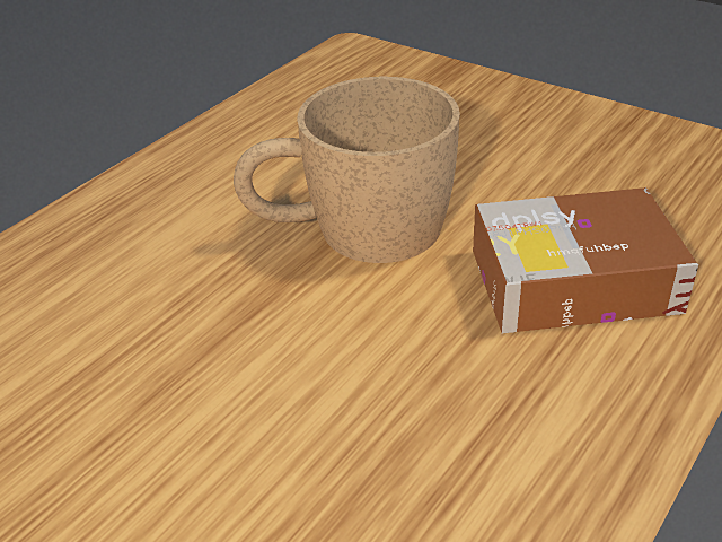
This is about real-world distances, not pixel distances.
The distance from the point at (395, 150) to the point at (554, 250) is 4 in.
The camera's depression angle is 39°.
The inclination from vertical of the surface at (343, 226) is 9°.
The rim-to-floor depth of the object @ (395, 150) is 3 in.
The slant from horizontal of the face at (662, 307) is 90°.
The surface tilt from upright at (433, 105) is 1°.
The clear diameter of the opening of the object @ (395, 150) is 3 in.
